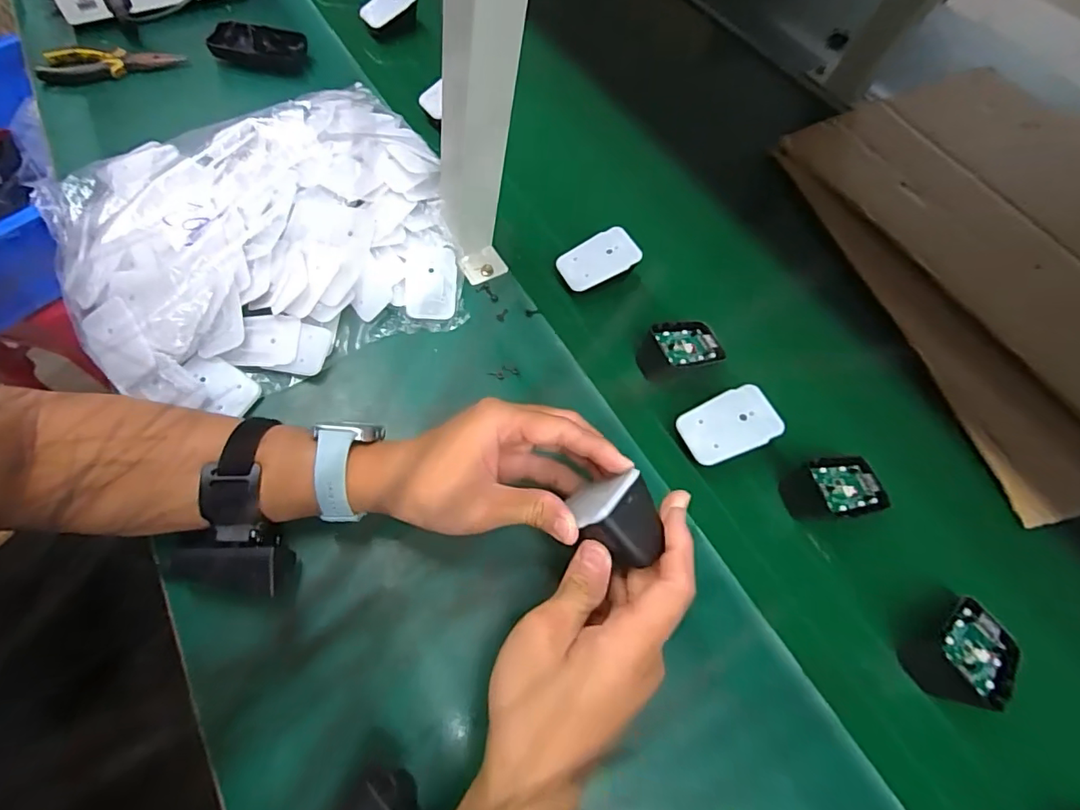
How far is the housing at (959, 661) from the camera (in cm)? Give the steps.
Edge pixels: (897, 653), (1021, 653)
Actual span across the view ≈ 8.1 cm
Apparent span = 1021 - 897 = 124 px
Focal length ≈ 520 px
Distance from the camera = focal length * actual span / apparent span = 520 * 8.1 / 124 = 34.0 cm
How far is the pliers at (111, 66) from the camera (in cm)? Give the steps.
Edge pixels: (36, 66), (183, 66)
Actual span across the view ≈ 17.4 cm
Apparent span = 183 - 36 = 147 px
Distance from the camera = focal length * actual span / apparent span = 520 * 17.4 / 147 = 61.6 cm
